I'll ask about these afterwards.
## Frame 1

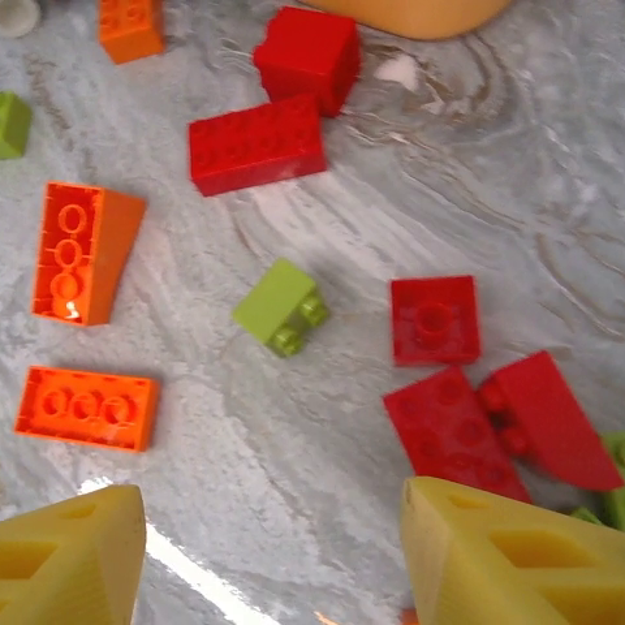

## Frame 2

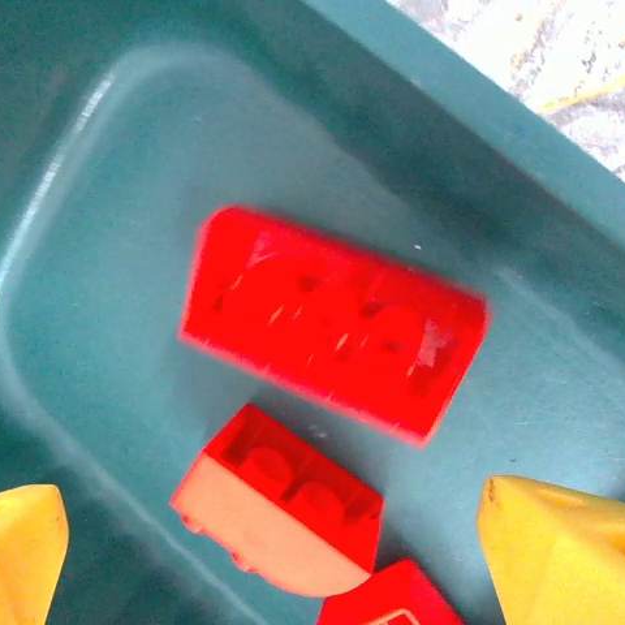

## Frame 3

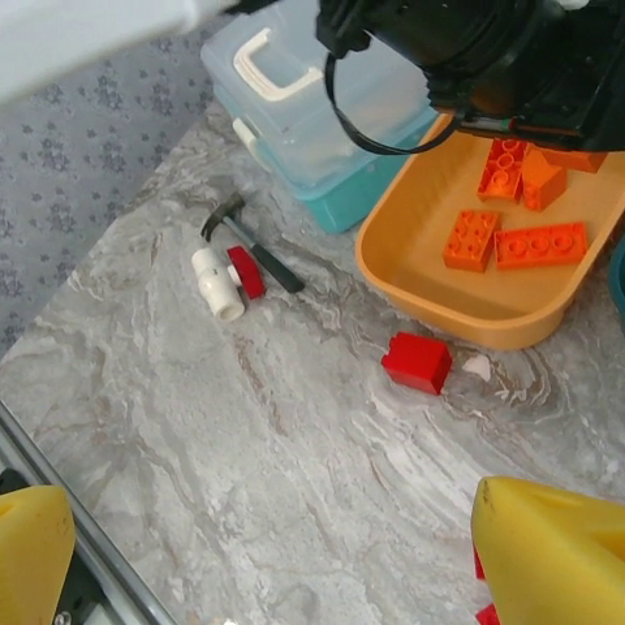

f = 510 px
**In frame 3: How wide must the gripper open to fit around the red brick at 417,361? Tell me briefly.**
I'd put it at 4.7 centimetres.

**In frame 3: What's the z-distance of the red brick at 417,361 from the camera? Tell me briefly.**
That's 37.5 centimetres.

